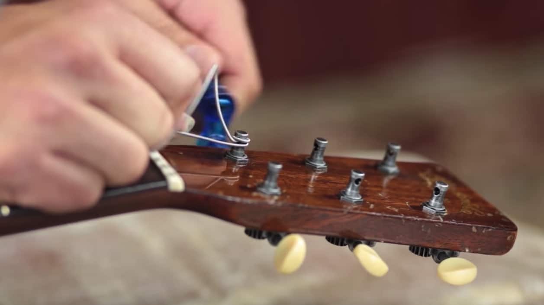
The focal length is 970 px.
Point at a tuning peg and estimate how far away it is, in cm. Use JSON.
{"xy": [363, 254], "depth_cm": 48.2}
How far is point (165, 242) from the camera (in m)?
0.690
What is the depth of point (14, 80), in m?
0.408
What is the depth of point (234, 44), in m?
0.567
